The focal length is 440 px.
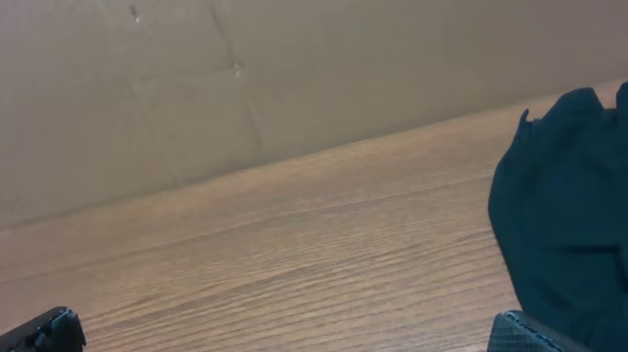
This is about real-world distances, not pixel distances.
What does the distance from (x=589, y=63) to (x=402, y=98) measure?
25.1 centimetres

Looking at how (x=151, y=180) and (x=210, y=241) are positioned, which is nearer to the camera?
(x=210, y=241)

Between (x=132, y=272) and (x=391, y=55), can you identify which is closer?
(x=132, y=272)

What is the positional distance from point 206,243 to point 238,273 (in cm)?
8.3

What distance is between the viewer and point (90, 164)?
64.9 centimetres

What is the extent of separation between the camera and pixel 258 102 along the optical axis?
2.028ft

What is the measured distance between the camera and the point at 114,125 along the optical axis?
2.041 feet

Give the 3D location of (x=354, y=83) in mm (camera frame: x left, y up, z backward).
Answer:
(-55, 128, -610)

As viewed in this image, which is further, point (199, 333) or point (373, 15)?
point (373, 15)

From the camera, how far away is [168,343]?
36.4 cm

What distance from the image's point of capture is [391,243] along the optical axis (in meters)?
0.409

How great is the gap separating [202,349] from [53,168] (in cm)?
46.2

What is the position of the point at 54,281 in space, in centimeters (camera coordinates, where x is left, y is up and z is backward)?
(31.3, -12.7, -50.4)

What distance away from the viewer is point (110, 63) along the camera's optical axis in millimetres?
581

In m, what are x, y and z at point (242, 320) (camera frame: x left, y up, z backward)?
(0.061, -0.123, -0.368)

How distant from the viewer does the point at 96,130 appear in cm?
62.4

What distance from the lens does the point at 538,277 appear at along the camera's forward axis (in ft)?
1.066

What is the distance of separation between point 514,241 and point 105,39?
541 millimetres

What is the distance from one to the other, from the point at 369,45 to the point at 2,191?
613mm

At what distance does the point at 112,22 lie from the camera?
55.6 cm

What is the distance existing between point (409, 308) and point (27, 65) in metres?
0.585

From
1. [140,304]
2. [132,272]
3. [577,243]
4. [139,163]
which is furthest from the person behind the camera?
[139,163]

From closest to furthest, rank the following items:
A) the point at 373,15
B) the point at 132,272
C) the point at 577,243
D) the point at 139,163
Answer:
1. the point at 577,243
2. the point at 132,272
3. the point at 373,15
4. the point at 139,163
